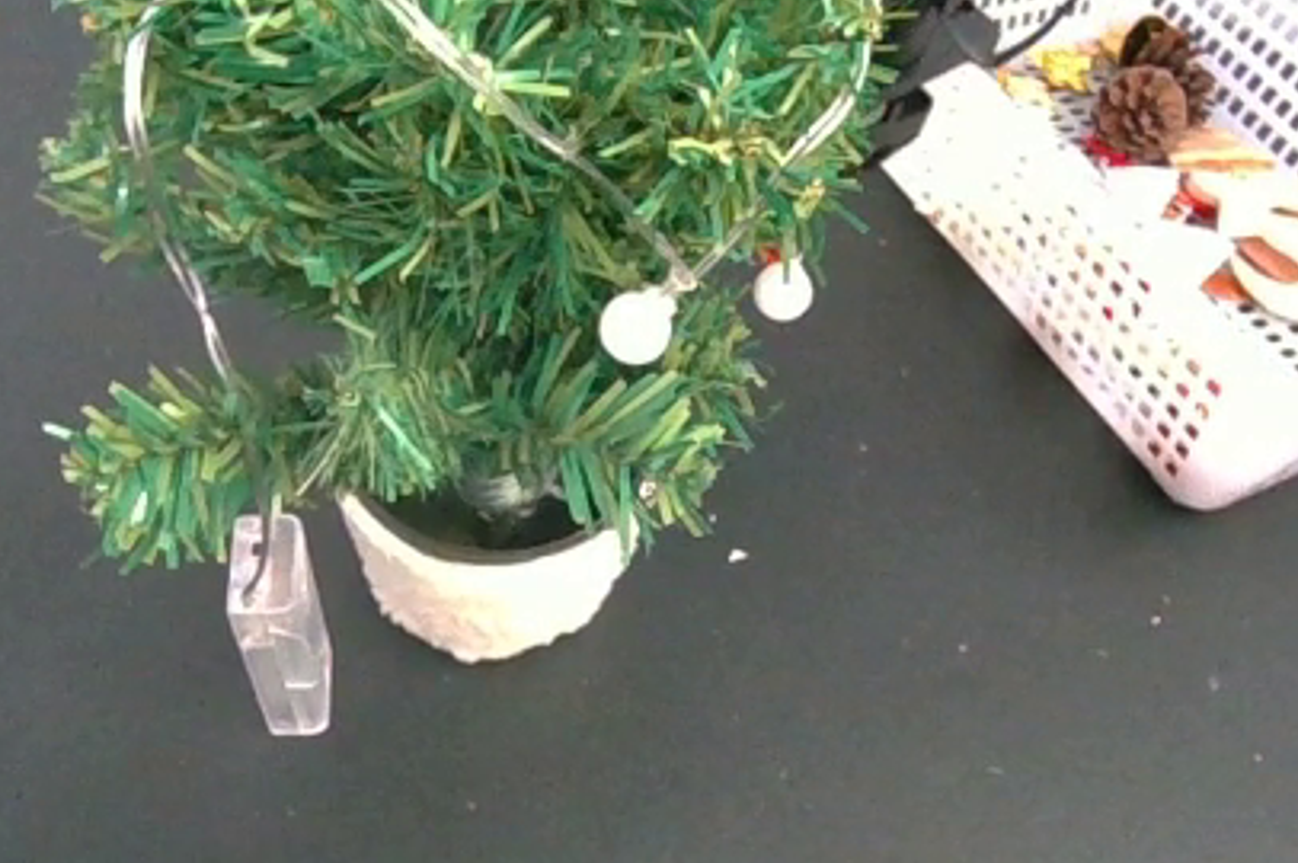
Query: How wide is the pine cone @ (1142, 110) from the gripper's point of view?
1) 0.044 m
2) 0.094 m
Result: 1
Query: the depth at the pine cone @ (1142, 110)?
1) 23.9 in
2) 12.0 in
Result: 1
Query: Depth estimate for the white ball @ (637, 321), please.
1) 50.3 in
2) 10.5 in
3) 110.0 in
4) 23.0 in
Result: 2
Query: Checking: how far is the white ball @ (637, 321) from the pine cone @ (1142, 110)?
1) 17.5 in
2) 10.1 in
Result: 1
